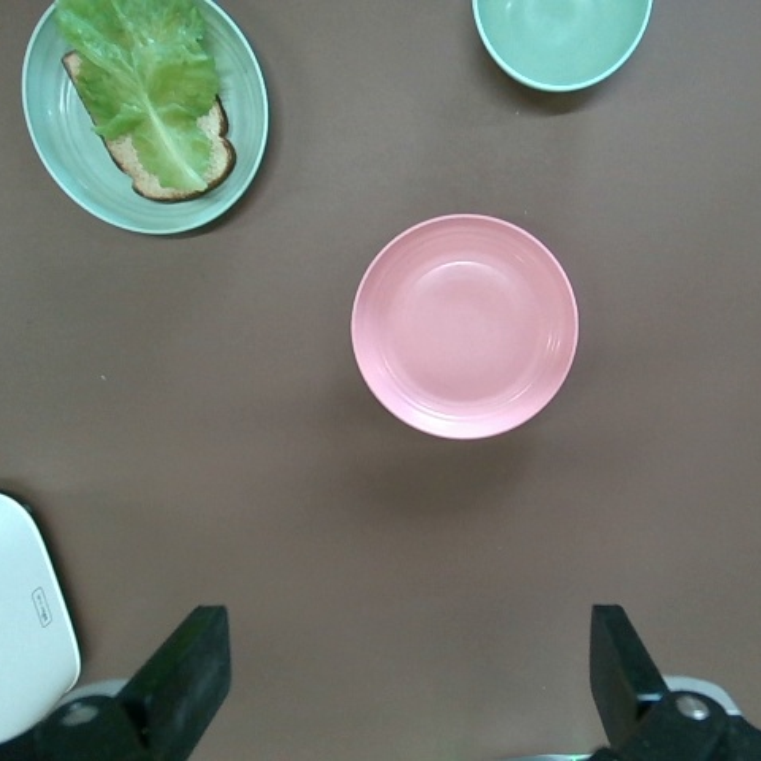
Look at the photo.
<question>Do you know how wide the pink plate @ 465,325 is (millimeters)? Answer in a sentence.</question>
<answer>Edge to edge, the pink plate @ 465,325 spans 195 millimeters.</answer>
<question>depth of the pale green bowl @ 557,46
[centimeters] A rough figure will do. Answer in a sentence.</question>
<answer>Relative to the camera, the pale green bowl @ 557,46 sits at a depth of 50 centimeters.</answer>
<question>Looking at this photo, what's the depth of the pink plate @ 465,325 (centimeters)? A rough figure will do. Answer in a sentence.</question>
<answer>The pink plate @ 465,325 sits 56 centimeters from the camera.</answer>
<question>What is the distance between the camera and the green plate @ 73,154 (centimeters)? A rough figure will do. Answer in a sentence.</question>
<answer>The distance from the camera to the green plate @ 73,154 is 52 centimeters.</answer>
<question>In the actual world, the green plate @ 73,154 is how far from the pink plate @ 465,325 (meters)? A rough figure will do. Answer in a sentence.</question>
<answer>The actual distance between the green plate @ 73,154 and the pink plate @ 465,325 is close to 0.36 meters.</answer>
